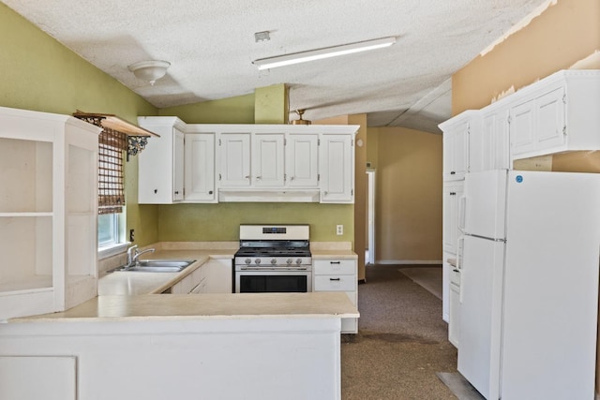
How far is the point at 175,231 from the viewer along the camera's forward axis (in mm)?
4562

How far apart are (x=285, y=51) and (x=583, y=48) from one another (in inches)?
82.5

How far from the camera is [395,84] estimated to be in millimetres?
4957

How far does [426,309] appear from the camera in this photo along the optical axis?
510 centimetres

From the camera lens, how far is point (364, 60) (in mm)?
3805

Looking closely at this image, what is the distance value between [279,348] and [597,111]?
2.32m

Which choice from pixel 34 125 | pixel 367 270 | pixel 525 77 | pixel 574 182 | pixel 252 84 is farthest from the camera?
pixel 367 270

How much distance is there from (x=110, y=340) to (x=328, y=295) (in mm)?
1099

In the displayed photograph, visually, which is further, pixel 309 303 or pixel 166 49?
pixel 166 49

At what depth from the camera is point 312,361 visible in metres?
1.88

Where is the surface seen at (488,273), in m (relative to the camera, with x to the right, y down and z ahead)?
(1.27, 0.49, 2.67)

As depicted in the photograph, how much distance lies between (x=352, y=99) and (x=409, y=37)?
83.2 inches

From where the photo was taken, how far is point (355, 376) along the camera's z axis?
10.6ft

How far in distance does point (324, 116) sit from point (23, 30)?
4884 millimetres

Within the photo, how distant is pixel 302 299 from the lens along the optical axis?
2.10 meters

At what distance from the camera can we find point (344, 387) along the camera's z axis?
3.04 meters

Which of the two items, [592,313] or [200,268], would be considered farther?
[200,268]

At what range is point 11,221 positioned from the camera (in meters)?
1.98

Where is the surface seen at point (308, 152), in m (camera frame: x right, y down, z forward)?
(0.10, -0.51, 4.28)

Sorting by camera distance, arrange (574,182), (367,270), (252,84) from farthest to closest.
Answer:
(367,270)
(252,84)
(574,182)

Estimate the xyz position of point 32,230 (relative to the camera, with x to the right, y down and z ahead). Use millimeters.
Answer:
(-1366, 158, 2035)

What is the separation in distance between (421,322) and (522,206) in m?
2.44
